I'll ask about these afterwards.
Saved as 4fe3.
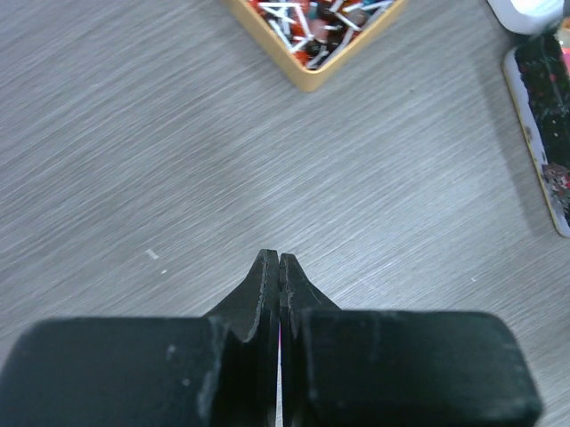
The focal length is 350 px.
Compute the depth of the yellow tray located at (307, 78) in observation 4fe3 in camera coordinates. 0.251 metres
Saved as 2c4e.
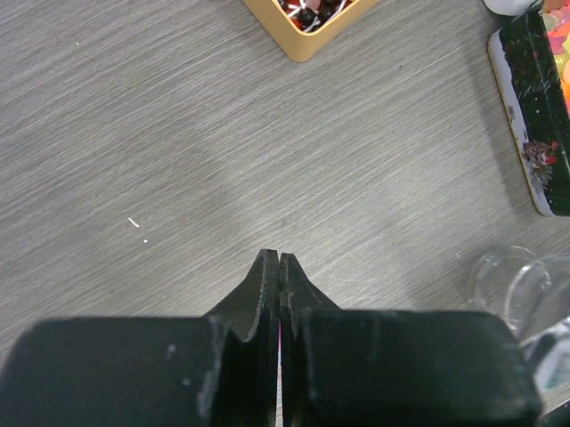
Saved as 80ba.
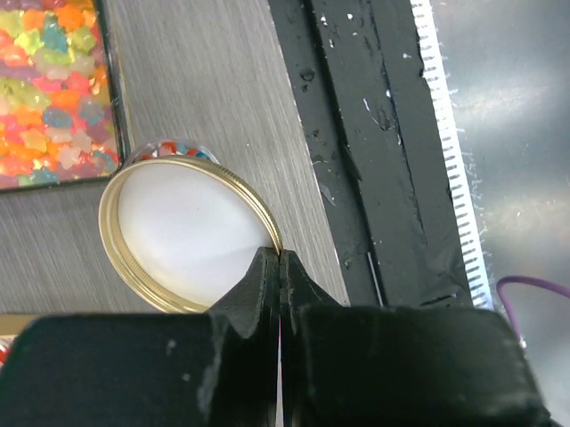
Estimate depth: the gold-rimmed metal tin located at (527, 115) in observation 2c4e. 0.281 metres
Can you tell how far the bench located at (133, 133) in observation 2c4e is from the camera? 0.277 metres
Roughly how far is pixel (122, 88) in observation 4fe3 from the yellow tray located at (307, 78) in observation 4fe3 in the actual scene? 0.153 metres
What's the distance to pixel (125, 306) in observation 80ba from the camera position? 0.330 metres
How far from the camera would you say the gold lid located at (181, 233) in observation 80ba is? 0.151 metres
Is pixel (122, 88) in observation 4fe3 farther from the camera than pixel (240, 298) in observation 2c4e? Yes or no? yes
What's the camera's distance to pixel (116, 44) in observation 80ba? 0.309 metres
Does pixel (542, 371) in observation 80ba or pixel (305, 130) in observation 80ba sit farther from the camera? pixel (542, 371) in observation 80ba
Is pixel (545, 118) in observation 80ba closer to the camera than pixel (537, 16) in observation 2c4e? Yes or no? no
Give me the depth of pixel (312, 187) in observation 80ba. 0.358 metres
